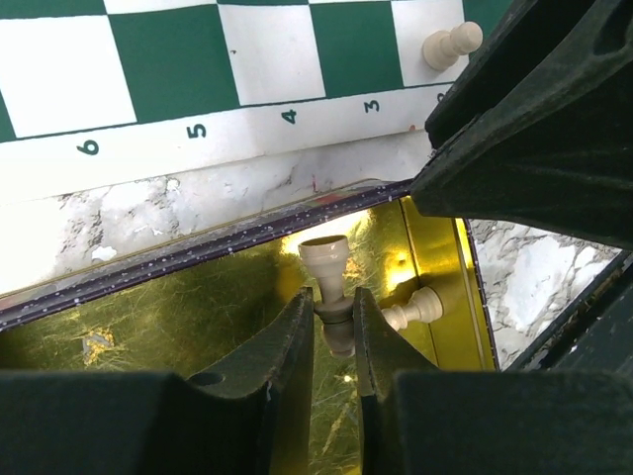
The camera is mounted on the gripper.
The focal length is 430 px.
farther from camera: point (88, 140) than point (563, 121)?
Yes
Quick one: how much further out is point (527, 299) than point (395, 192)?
~93 mm
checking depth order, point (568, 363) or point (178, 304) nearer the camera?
Point (178, 304)
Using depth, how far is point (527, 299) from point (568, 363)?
~59 mm
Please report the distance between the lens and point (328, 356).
~191 mm
